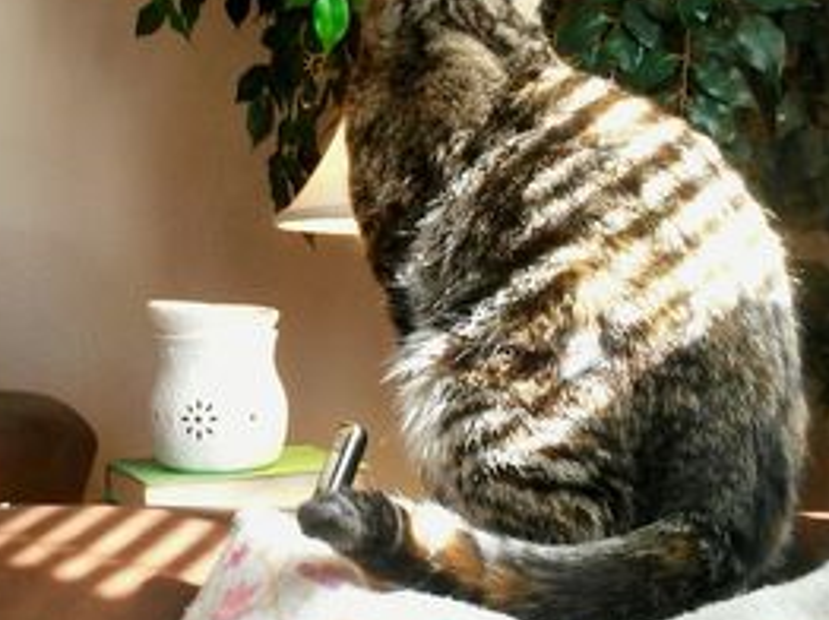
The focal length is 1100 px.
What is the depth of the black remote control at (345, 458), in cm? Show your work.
Opposite edges: (358, 423), (330, 491)
Actual span parallel to the image plane ≈ 6.0 cm
Span in the image = √((358 - 330)² + (491 - 423)²) = 74 px
Depth = focal length · actual span / span in the image = 1100 · 6.0 / 74 = 89.2 cm
